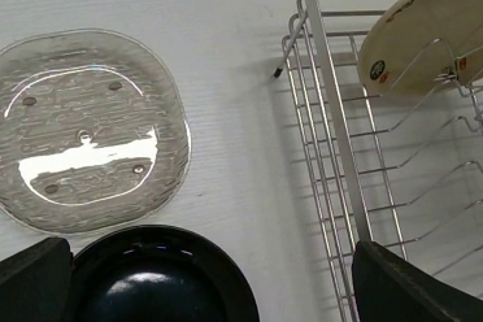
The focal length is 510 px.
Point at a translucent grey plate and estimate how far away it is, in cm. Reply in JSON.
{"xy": [78, 125], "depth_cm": 37.1}
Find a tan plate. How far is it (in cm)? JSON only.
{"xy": [471, 20], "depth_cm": 37.5}
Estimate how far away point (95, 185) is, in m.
0.366
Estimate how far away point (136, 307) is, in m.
0.350
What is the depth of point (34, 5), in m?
0.380
